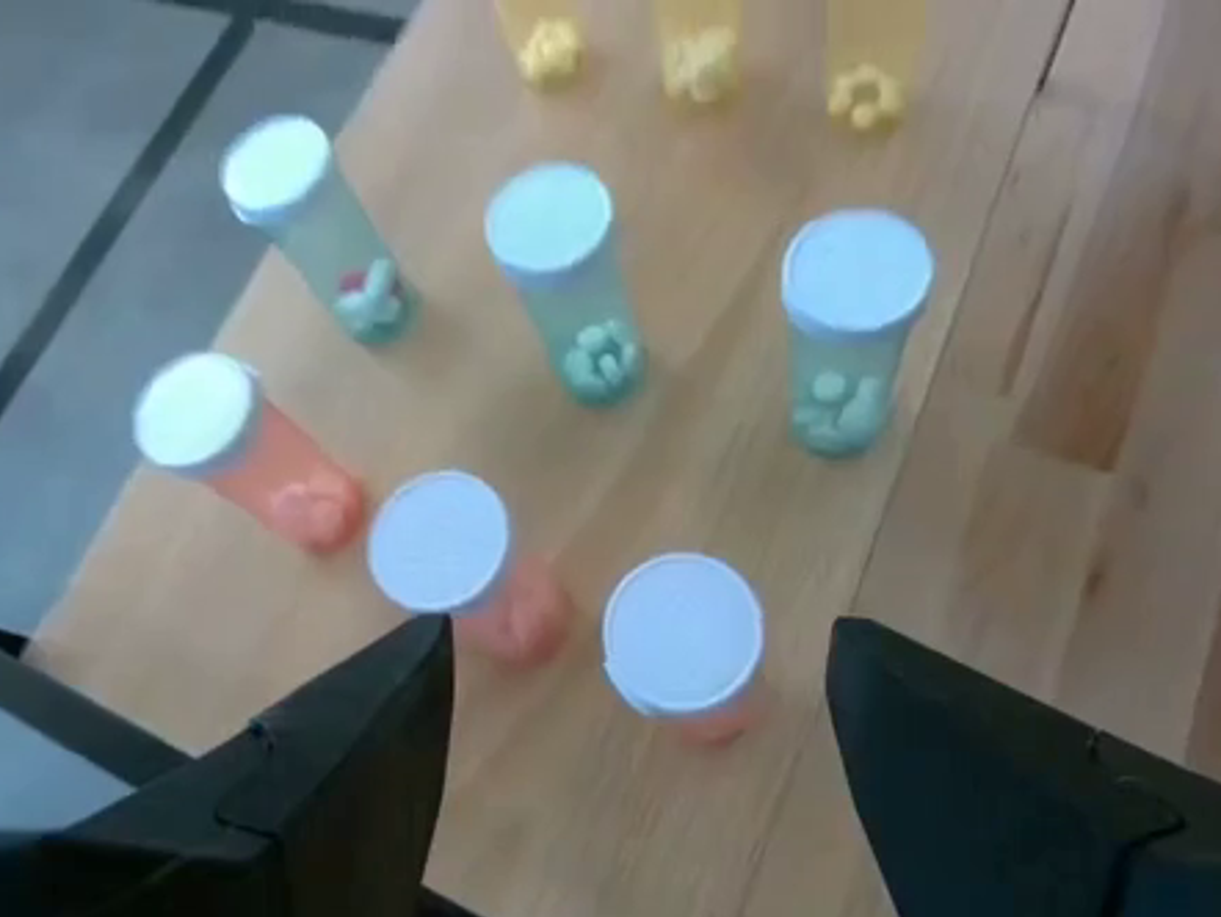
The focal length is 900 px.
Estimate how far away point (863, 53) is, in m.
0.227
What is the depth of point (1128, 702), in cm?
31.0
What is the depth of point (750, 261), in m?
0.236
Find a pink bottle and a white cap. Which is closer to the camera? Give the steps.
Pink bottle: pixel (219, 437), depth ≈ 17.9 cm
White cap: pixel (686, 611), depth ≈ 14.6 cm
Depths: 14.6 < 17.9
Closer to the camera: white cap
